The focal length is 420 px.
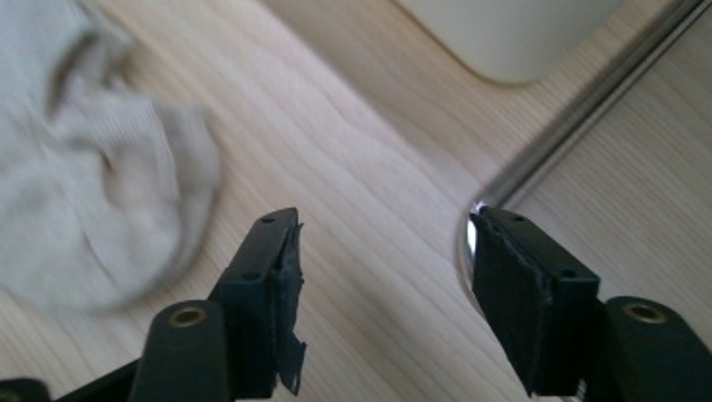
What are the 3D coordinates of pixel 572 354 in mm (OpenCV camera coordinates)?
(36, 26, 69)

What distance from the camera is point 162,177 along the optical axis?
146 millimetres

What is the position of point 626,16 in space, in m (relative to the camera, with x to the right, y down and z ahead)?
(0.121, -0.083, 0.189)

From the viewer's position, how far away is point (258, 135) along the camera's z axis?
155mm

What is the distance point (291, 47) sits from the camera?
16.6cm

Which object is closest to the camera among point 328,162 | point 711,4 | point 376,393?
point 376,393

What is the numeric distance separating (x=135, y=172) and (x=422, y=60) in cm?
11.7

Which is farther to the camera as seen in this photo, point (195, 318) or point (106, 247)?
point (106, 247)

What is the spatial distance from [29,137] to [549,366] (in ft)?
0.565

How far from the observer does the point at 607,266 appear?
15.6cm

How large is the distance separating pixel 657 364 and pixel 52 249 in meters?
0.161

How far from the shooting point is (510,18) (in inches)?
5.61

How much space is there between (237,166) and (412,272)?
0.073 meters

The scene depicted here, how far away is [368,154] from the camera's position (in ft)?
0.517

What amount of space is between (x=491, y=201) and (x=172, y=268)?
11.6 cm

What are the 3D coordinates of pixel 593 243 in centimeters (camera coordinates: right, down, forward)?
(9.0, 1.6, 15.8)

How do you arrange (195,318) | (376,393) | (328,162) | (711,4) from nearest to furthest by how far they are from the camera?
(195,318) < (376,393) < (328,162) < (711,4)

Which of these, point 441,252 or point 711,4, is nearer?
point 441,252

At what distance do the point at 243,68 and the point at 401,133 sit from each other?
0.066m

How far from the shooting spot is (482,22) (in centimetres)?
14.9

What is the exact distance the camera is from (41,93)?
0.150 metres

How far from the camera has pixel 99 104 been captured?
15.1 cm
